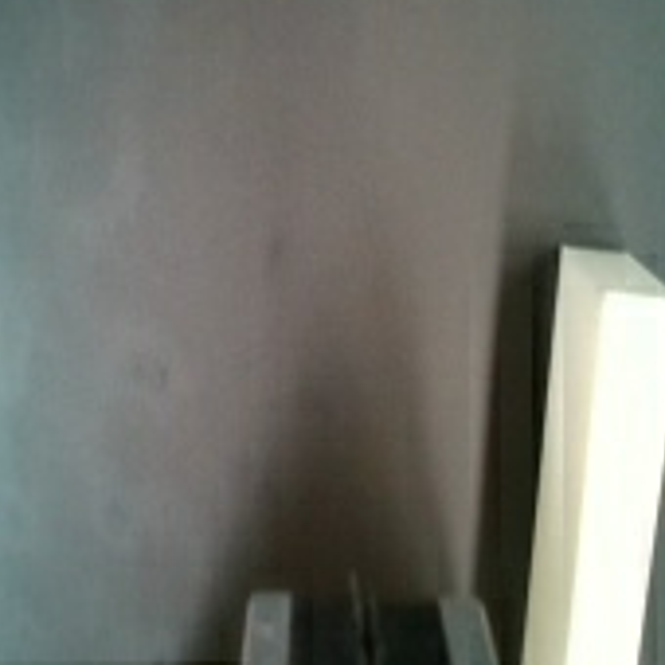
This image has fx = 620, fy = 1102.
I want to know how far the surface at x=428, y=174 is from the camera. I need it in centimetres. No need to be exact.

18 cm

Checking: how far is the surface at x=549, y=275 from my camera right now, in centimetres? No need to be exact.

19 cm

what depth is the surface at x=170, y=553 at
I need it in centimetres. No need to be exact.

20 cm

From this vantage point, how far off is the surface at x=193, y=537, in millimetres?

199 mm

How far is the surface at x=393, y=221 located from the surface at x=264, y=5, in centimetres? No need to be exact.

5 cm

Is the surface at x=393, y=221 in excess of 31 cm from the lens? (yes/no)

No

